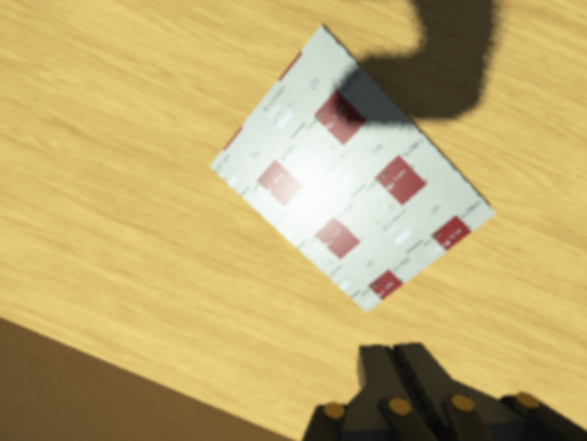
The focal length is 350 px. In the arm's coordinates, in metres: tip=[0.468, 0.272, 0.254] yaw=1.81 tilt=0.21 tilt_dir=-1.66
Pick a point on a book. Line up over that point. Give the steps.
Book: pixel (348, 176)
Spot straight below the gripper: (348, 185)
Error right in the image ≈ -0.001 m
Error up in the image ≈ 0.008 m
Image right, in the arm's axes = (cos(yaw), sin(yaw)) = (cos(1.81), sin(1.81)) = (-0.237, 0.972)
Image up, in the arm's axes = (-sin(yaw), cos(yaw)) = (-0.972, -0.237)
Move = error right · image right + error up · image up = -0.001 · (-0.237, 0.972) + 0.008 · (-0.972, -0.237) = (-0.008, -0.003) m
Goal = tip + move = (0.468, 0.272) + (-0.008, -0.003) = (0.460, 0.269) m
Distance to move = √((-0.008)² + (-0.003)²) = 0.009 m
Already lined up (within 0.02 m)? 0.009 < 0.02, so yes
